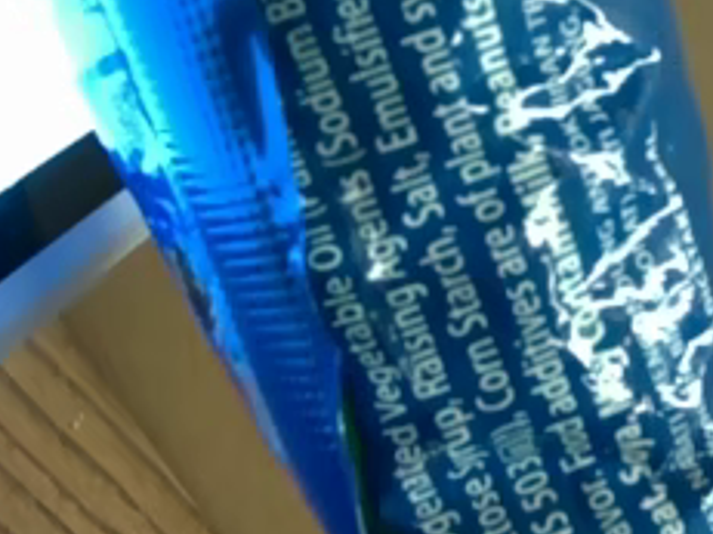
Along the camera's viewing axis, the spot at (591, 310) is 6.2 cm out.
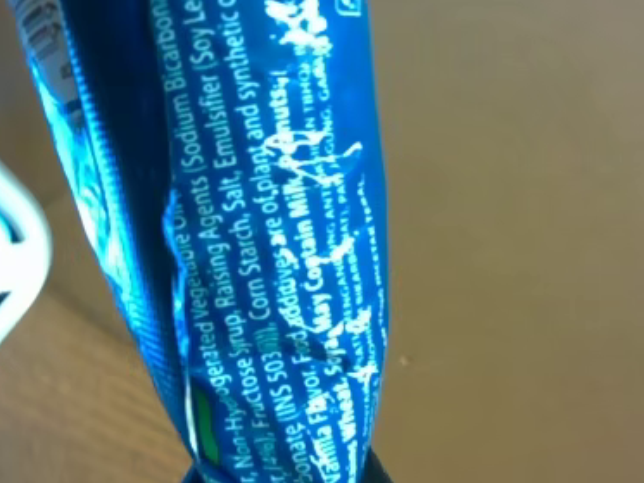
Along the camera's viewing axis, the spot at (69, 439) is 24.8 cm out.
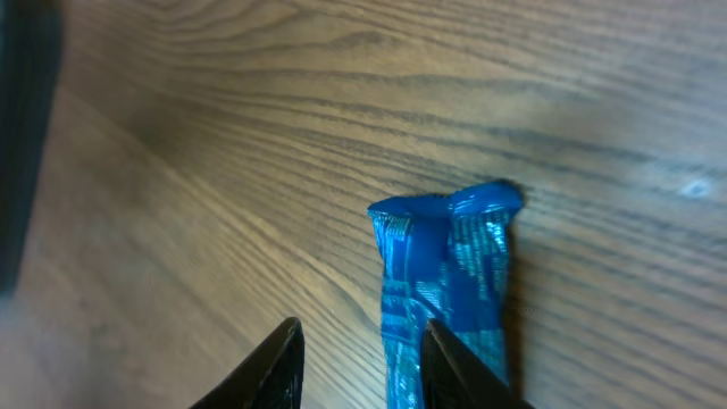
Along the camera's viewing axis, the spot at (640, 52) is 13.1 cm out.
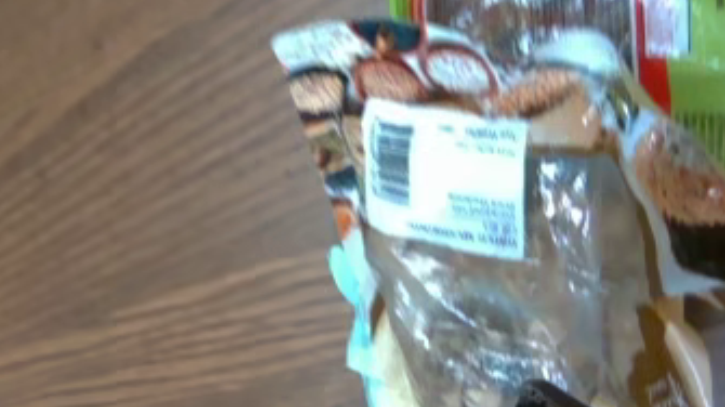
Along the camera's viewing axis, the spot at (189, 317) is 35.2 cm out.
